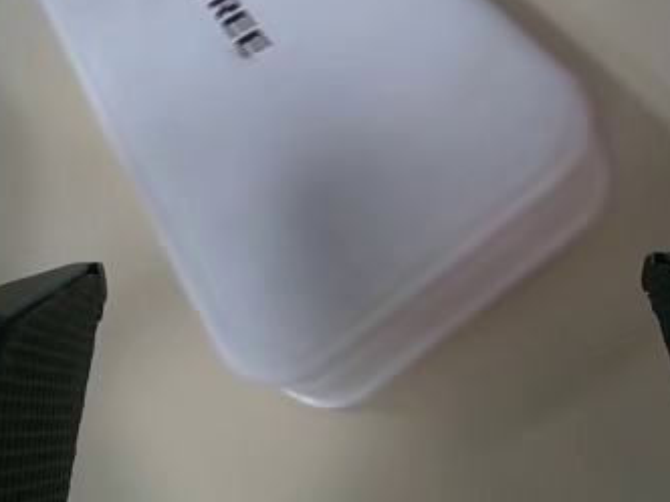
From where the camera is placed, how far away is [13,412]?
2.79 inches

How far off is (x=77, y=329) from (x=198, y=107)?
0.082m

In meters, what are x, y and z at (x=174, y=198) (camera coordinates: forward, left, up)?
(0.159, 0.032, 0.011)

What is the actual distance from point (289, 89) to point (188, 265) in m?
0.040

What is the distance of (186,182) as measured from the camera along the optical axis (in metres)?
0.160

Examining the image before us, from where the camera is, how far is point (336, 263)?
5.48 inches

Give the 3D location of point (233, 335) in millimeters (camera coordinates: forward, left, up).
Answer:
(143, 18, -15)

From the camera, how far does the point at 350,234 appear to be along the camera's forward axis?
14.0 cm

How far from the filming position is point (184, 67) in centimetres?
17.2

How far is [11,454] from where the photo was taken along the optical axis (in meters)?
0.070

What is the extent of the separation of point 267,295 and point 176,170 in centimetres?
3.7

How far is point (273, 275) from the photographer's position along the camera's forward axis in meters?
0.143

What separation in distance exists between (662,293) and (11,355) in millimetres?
76

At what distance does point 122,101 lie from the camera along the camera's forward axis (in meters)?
0.176

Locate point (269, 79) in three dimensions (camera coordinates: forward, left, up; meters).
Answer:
(0.161, 0.013, 0.035)

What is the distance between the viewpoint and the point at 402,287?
0.440 ft

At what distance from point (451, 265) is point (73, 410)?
0.067m
